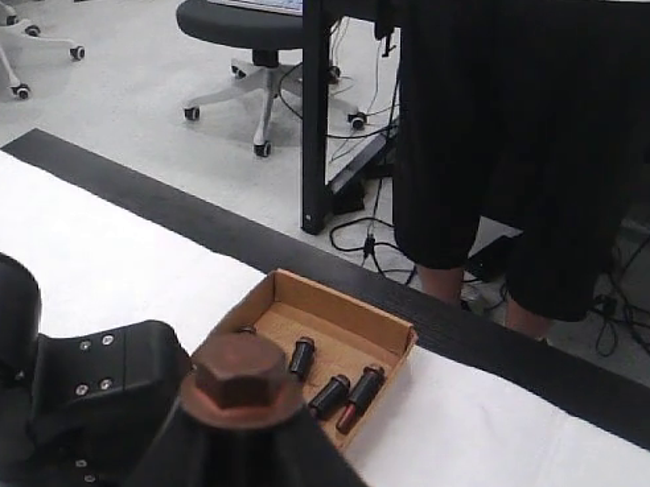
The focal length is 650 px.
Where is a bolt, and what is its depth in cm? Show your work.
Pixel: (241, 370)
Opposite edges: (196, 372), (286, 372)
Apparent size = 286 − 196 = 90 px
Physical size ≈ 1.4 cm
Distance from the camera = focal length × physical size ÷ apparent size = 650 × 1.4 ÷ 90 = 10.1 cm
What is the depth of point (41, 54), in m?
2.863
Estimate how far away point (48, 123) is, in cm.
242.3
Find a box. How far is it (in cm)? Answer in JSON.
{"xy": [287, 306], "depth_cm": 68.2}
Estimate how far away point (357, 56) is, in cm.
267.7
